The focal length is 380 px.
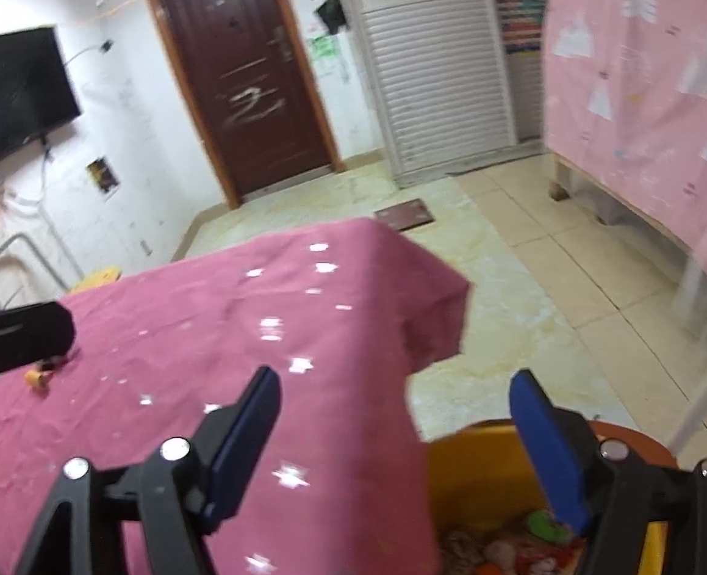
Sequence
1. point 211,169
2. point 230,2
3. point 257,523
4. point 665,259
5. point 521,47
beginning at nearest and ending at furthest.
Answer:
point 257,523 → point 665,259 → point 521,47 → point 230,2 → point 211,169

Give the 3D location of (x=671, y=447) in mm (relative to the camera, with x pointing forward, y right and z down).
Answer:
(337, 424, 224)

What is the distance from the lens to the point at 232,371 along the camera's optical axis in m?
0.239

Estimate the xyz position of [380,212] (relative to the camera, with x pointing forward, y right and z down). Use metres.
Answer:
(1.956, 0.142, -0.398)

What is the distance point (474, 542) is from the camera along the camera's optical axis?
1.105 feet

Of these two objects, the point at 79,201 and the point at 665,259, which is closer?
the point at 665,259

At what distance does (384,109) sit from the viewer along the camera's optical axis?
182.5 centimetres

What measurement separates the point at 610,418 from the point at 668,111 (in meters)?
0.916

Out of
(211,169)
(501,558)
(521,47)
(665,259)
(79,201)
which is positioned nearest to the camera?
(501,558)

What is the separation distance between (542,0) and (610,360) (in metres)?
1.971

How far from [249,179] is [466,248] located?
1812mm

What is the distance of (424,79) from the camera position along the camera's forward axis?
1729mm

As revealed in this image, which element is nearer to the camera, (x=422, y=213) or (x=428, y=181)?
(x=422, y=213)

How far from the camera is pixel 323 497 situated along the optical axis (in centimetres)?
15.5

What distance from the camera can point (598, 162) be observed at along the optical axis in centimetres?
111.9

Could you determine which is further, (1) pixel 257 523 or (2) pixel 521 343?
(2) pixel 521 343

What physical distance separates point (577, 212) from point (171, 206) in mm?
2463

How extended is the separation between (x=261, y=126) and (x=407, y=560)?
2.699 metres

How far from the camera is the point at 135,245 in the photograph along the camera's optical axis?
72.82 inches

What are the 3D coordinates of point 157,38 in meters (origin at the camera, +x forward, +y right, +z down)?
(1.882, -1.397, -1.663)

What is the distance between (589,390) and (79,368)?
43.37 inches

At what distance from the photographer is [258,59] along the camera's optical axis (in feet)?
7.082

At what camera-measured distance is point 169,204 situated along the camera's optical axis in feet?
7.669
